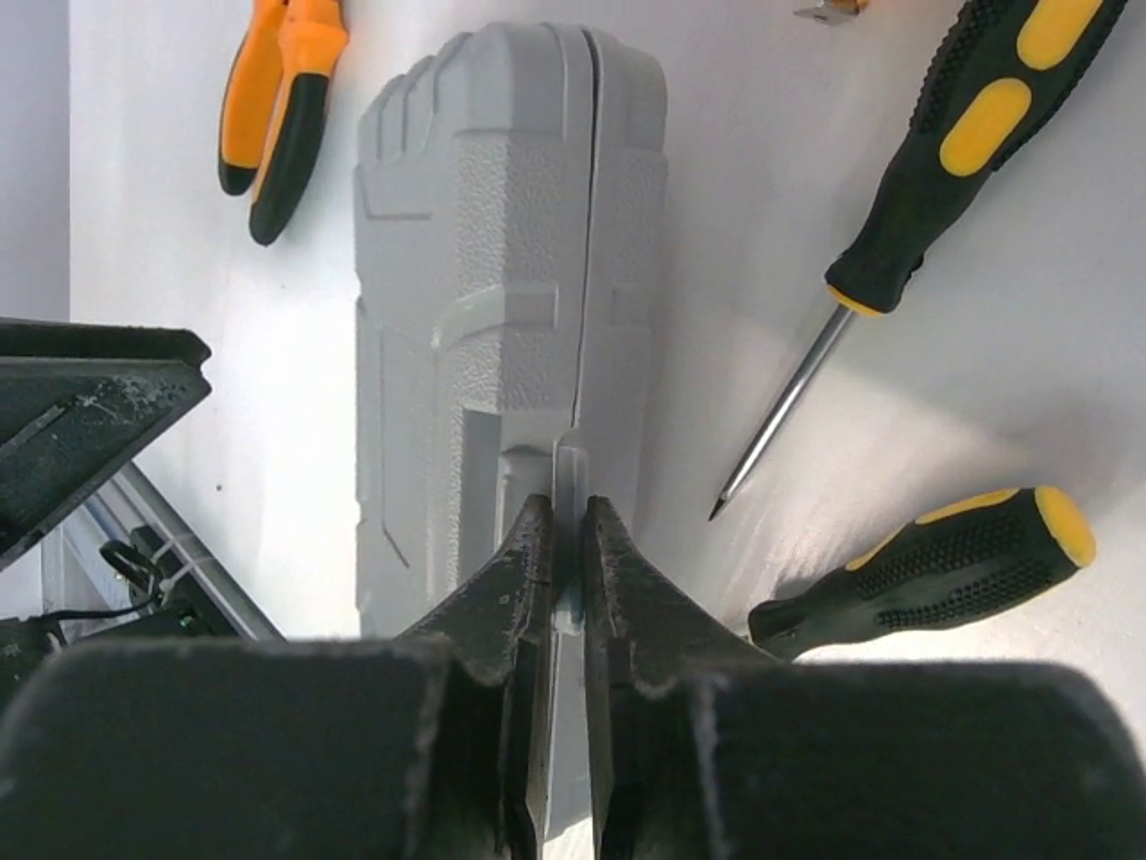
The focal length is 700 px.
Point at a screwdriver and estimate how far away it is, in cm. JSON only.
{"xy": [973, 559], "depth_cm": 14.6}
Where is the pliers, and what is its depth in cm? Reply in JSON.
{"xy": [273, 124], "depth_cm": 30.0}
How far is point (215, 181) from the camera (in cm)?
35.8
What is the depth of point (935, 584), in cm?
15.2
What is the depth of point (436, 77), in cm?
15.5
